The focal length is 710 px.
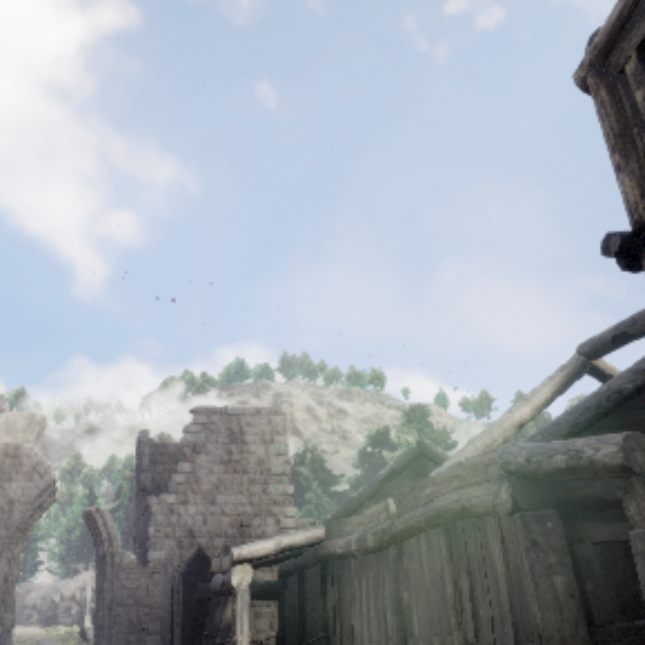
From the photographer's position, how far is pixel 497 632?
415 inches

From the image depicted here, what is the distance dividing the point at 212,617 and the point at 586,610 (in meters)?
14.3

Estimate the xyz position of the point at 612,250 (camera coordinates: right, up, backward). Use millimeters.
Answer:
(3162, 873, -8598)

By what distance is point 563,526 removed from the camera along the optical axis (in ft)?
32.6

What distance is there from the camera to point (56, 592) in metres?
68.6

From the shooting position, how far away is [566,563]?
9503mm

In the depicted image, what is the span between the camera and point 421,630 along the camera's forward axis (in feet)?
42.1

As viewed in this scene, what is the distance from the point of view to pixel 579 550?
987 centimetres

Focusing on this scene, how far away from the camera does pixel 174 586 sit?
91.4 feet

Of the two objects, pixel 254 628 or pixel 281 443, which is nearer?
pixel 254 628

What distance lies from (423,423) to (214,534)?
41.2m

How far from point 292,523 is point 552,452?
22.6 meters

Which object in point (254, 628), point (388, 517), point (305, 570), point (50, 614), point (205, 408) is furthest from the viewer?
point (50, 614)

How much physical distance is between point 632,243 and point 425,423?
60457 mm

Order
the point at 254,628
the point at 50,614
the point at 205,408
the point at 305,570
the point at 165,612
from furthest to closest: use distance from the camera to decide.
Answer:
the point at 50,614 > the point at 205,408 > the point at 254,628 > the point at 165,612 > the point at 305,570

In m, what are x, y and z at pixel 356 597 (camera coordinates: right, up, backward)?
(0.54, -5.73, -16.13)

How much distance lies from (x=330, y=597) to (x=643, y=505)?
1113cm

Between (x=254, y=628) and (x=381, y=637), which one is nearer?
(x=381, y=637)

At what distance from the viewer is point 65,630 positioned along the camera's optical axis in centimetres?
5622

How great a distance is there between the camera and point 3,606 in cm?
2542

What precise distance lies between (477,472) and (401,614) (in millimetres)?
3886

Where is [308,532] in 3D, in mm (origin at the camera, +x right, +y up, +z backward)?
(-553, -5092, -18410)

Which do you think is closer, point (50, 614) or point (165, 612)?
point (165, 612)
